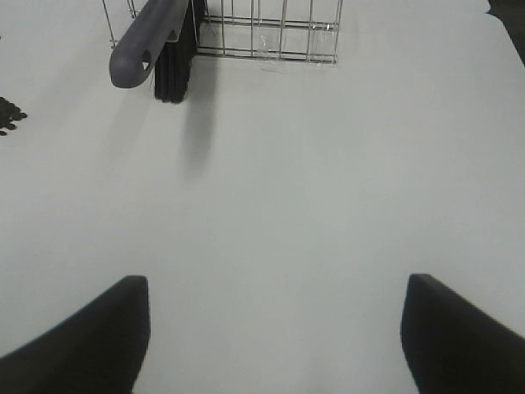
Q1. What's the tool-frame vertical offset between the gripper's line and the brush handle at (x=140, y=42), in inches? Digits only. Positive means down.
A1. -2.4

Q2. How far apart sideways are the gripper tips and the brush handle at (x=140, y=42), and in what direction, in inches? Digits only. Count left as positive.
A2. 4.1

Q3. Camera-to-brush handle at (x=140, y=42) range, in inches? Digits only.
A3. 14.0

